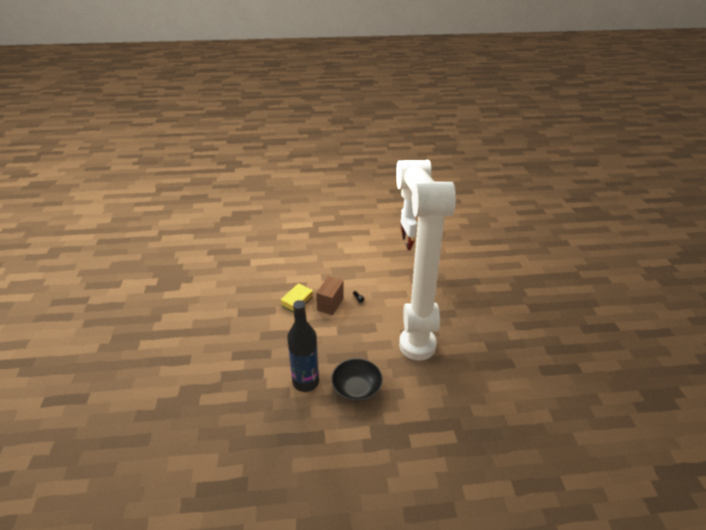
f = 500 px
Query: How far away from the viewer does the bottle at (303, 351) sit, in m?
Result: 1.3m.
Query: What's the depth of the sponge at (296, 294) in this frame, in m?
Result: 1.6m.
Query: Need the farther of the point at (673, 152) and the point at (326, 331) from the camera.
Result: The point at (673, 152).
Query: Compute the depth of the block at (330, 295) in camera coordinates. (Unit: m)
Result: 1.6m.
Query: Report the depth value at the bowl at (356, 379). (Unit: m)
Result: 1.4m.
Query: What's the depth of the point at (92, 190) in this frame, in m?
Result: 2.2m.
